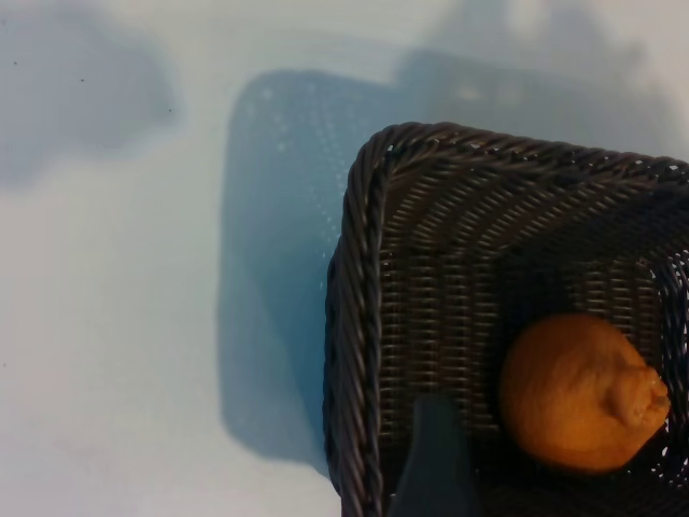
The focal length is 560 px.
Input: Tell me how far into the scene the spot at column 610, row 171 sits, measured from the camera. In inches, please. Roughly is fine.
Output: roughly 10 in
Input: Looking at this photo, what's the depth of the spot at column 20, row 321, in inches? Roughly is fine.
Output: roughly 10 in
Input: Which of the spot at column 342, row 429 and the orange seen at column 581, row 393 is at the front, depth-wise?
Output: the spot at column 342, row 429
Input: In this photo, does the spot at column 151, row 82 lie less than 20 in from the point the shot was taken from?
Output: yes
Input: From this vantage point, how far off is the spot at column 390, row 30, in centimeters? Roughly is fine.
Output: roughly 33 cm
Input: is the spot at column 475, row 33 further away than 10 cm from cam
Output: yes
